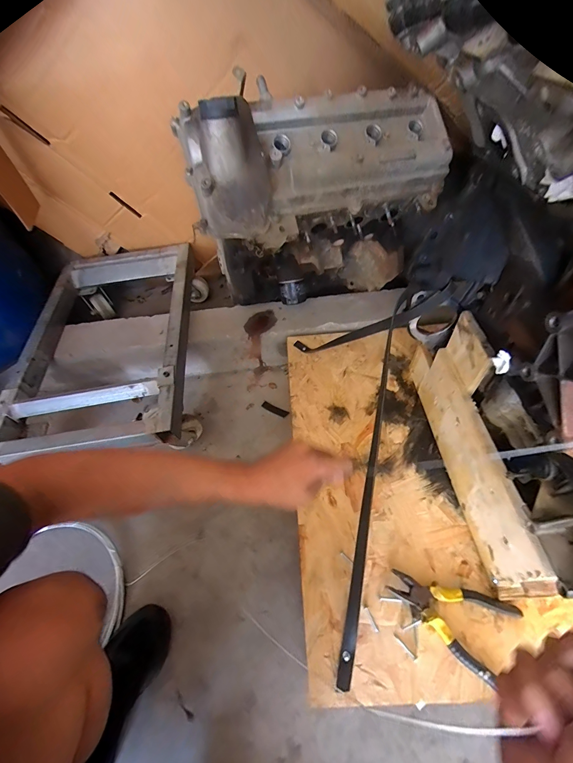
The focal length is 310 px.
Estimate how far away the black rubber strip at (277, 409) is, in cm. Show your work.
Edge pixels: (261, 404), (288, 415)
Physical span across the line of sight: about 8.1 cm
Span in pixels = sqrt((288 - 261)^2 + (415 - 404)^2) = 29 px
Depth = focal length * physical span / span in pixels = 310 * 8.1 / 29 = 86.6 cm
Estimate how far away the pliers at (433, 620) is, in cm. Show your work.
Edge pixels: (391, 570), (520, 617)
Physical span across the line of sight: about 21.5 cm
Span in pixels = sqrt((520 - 391)^2 + (617 - 570)^2) = 137 px
Depth = focal length * physical span / span in pixels = 310 * 21.5 / 137 = 48.6 cm
